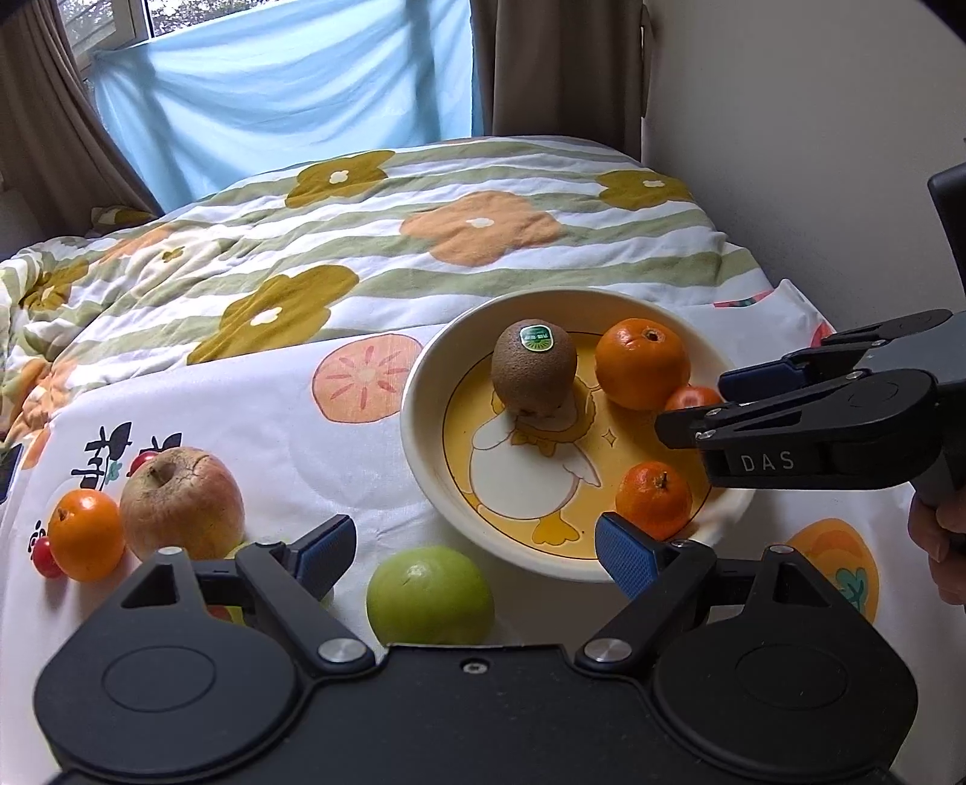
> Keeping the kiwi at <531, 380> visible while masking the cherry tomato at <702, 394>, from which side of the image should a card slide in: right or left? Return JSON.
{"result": "right"}
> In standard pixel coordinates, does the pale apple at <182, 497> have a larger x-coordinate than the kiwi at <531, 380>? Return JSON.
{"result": "no"}
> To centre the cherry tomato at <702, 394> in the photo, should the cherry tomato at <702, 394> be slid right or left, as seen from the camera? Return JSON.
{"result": "left"}
